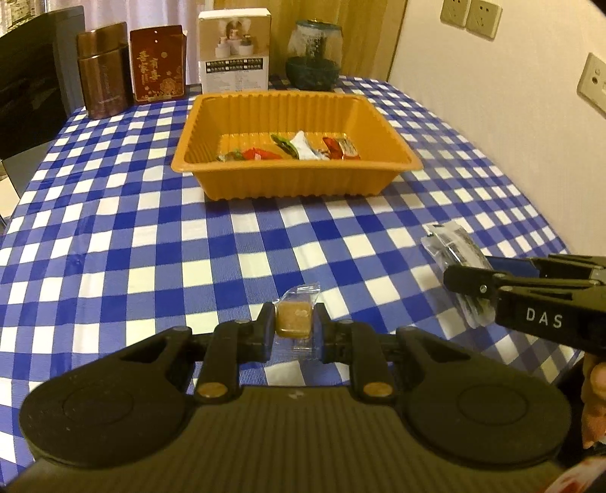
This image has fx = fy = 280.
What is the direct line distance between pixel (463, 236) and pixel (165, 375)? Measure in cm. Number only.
21

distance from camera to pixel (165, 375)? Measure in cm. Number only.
6

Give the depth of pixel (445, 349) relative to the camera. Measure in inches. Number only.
3

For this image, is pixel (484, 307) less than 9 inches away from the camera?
Yes.

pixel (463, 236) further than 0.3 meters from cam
No.

